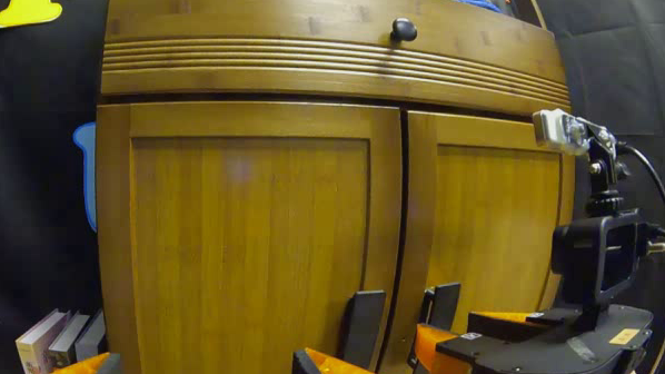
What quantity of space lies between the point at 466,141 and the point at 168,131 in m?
0.293

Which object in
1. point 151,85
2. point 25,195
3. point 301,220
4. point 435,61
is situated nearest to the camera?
point 151,85

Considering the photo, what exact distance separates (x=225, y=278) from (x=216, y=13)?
278 millimetres

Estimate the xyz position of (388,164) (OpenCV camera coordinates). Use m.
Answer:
(0.054, -0.024, 0.336)

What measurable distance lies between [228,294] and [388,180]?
0.623 ft

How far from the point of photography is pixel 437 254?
0.355 metres

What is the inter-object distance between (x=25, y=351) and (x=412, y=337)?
0.532 meters

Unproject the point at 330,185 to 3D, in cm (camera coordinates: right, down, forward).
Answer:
(-0.1, -0.2, 32.2)

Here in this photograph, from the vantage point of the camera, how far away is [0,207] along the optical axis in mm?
517

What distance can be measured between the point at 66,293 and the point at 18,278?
0.128 metres

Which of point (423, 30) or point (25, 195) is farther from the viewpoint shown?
point (25, 195)

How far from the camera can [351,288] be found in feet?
1.105

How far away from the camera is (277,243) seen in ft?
1.019

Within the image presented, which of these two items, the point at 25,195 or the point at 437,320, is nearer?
the point at 437,320

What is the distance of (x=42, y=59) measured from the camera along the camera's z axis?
536 millimetres

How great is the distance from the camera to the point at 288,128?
0.303 m

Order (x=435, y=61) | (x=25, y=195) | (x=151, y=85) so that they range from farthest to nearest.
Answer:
(x=25, y=195)
(x=435, y=61)
(x=151, y=85)

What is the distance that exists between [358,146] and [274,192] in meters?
0.092

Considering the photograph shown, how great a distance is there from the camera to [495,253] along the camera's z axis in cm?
38.1

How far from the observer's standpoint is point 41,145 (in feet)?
1.819

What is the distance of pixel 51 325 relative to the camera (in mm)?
401

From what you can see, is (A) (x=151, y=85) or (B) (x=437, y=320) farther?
(B) (x=437, y=320)

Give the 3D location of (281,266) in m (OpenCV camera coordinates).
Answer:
(-0.043, 0.082, 0.314)
